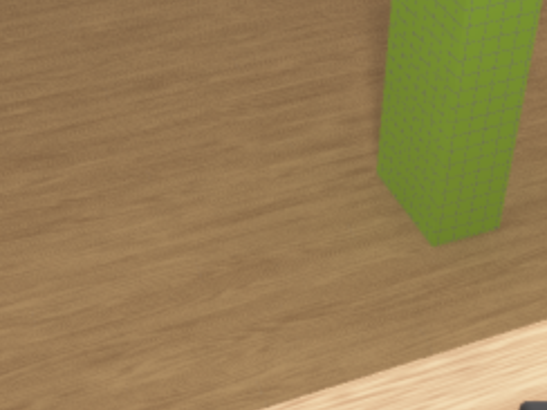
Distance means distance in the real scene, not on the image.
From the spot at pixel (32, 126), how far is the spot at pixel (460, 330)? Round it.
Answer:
0.8 m.
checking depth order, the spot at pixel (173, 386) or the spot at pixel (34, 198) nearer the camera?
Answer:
The spot at pixel (173, 386).
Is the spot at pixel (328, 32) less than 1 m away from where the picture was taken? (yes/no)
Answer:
No.
